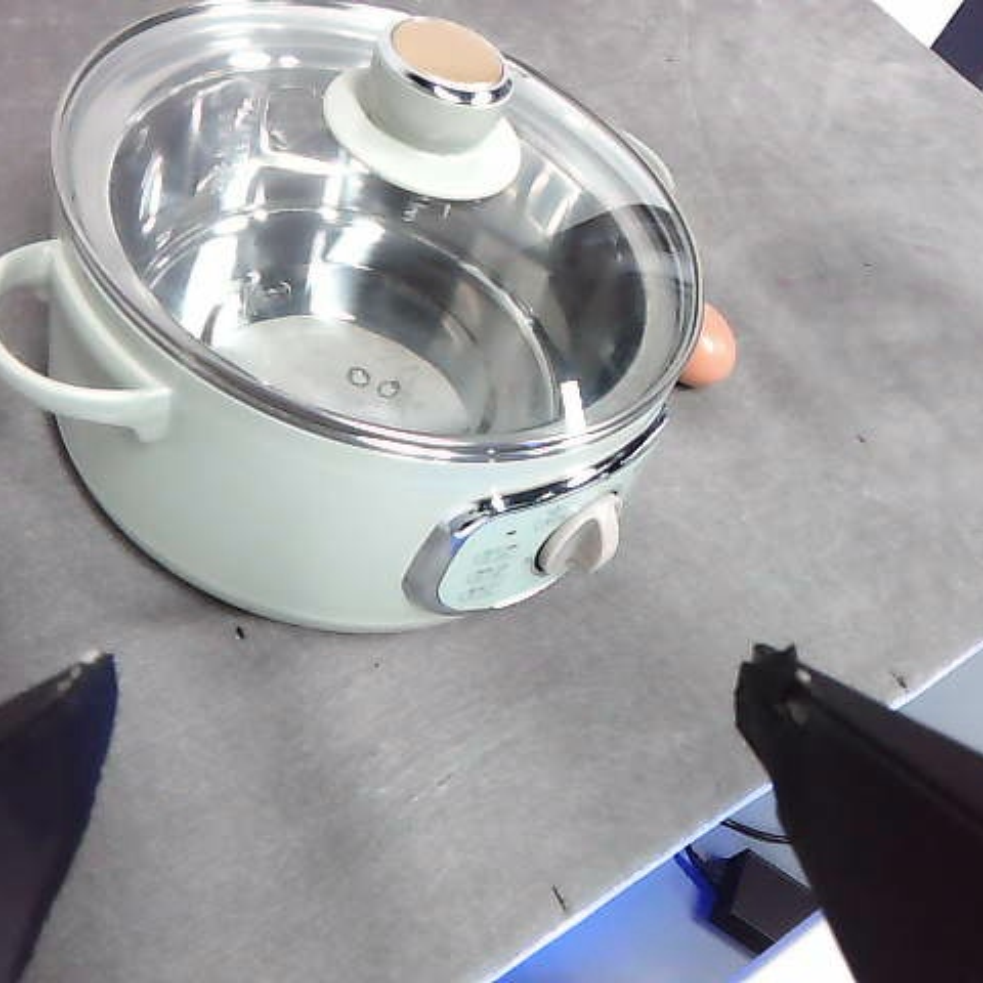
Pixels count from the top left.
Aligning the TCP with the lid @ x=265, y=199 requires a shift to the left.
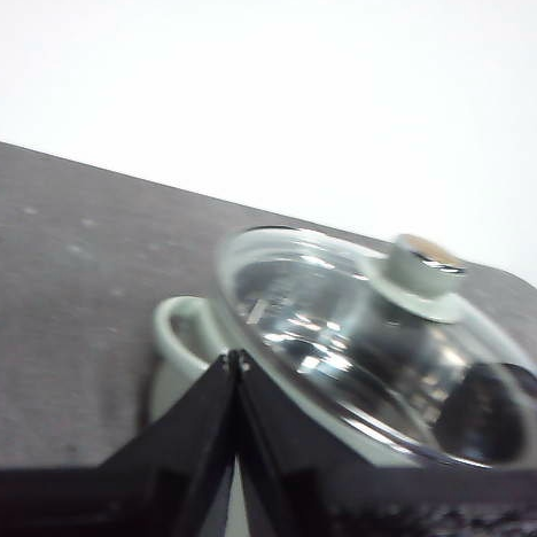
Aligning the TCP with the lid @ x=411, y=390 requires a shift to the right.
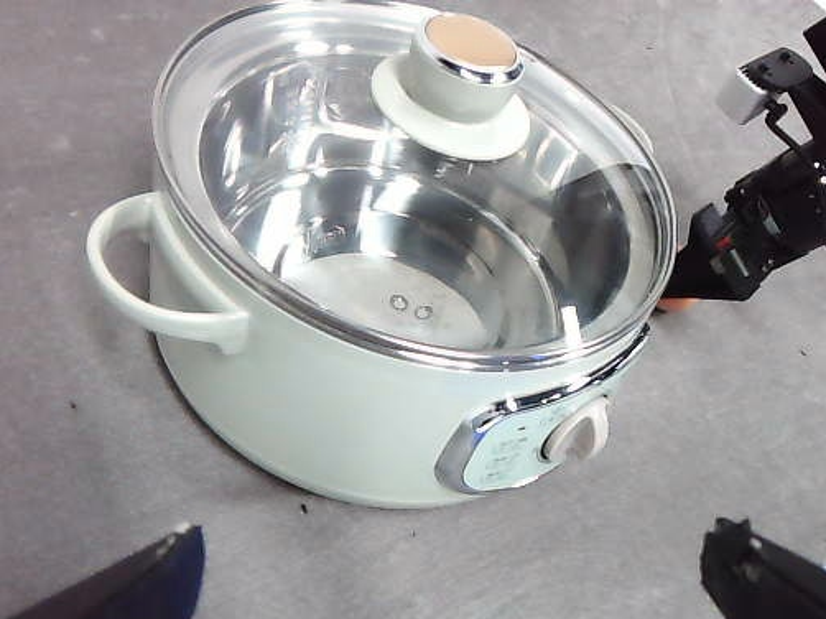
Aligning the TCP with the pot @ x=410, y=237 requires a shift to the left.
